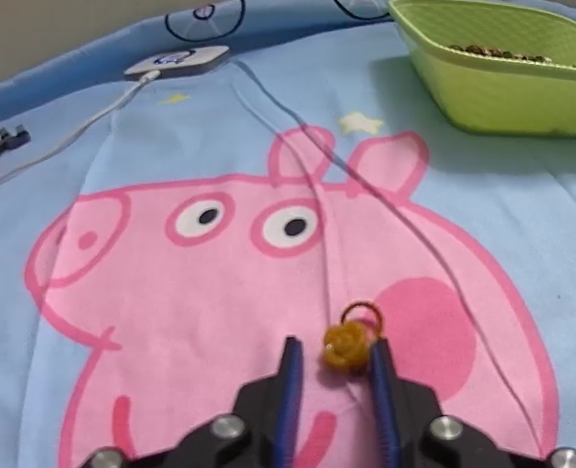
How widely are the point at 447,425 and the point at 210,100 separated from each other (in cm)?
26.1

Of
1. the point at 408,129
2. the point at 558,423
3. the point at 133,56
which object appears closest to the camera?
the point at 558,423

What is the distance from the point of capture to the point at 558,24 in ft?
0.844

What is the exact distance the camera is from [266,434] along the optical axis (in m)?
0.077

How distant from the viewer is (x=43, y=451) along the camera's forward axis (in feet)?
0.358

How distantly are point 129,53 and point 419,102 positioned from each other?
28.4cm

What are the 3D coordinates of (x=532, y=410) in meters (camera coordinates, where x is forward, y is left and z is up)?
(0.098, -0.075, -0.054)

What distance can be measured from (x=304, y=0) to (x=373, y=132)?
0.207 metres

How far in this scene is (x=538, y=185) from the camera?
0.170 metres

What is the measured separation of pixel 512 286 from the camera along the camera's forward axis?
132 millimetres

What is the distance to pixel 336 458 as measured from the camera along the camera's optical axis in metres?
0.101

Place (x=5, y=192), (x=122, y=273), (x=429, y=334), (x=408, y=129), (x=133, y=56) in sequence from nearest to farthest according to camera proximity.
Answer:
1. (x=429, y=334)
2. (x=122, y=273)
3. (x=408, y=129)
4. (x=5, y=192)
5. (x=133, y=56)

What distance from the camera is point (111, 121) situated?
0.278 metres

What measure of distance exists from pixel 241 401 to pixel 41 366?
10.2 centimetres

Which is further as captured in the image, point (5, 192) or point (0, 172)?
point (0, 172)

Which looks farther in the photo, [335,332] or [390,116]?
[390,116]

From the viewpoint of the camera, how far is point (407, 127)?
0.711 feet

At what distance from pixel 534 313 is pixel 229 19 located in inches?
13.83

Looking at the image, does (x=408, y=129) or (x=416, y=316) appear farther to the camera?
(x=408, y=129)

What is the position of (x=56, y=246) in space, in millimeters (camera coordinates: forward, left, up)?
(185, 123, -5)

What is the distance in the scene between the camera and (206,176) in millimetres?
205

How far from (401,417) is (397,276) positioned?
71 millimetres

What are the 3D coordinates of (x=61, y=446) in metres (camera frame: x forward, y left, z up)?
(0.111, 0.083, -0.072)
